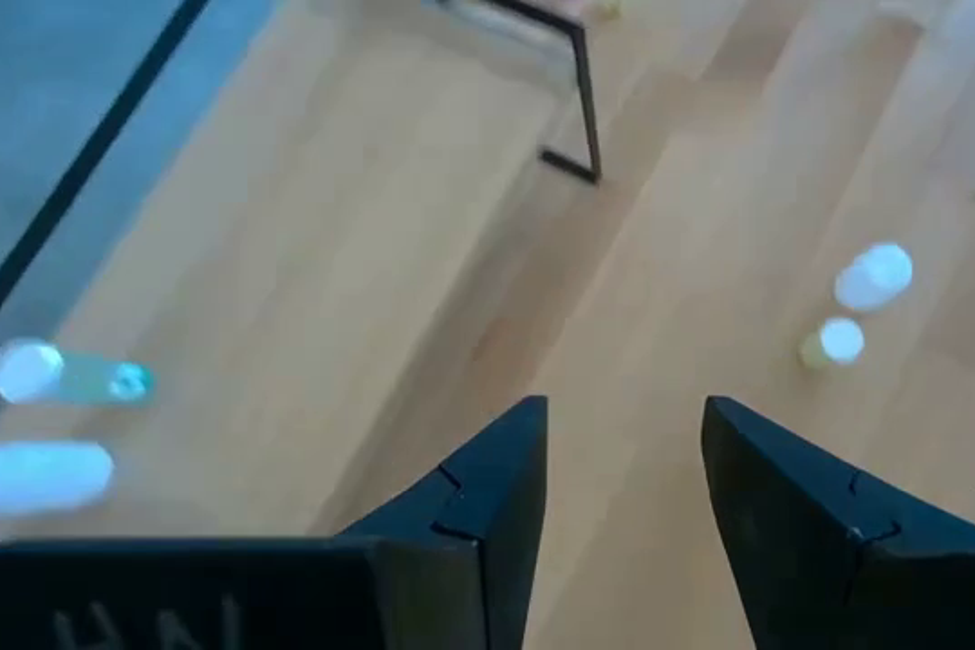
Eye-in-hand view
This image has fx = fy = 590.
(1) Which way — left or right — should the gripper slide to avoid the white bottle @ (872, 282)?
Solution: left
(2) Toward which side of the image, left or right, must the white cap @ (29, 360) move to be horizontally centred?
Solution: right
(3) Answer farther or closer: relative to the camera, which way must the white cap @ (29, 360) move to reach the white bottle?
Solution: farther
